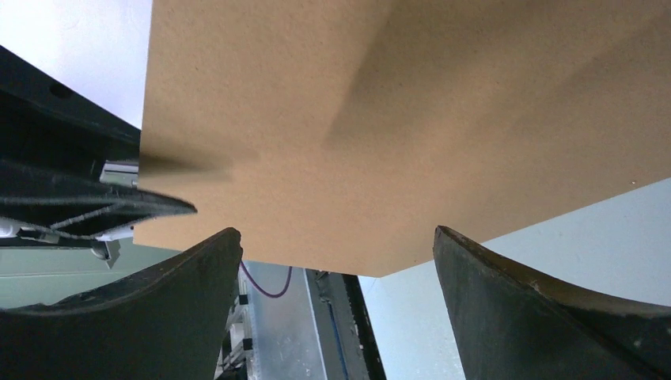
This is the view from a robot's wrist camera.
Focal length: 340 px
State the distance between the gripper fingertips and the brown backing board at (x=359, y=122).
5.3 centimetres.
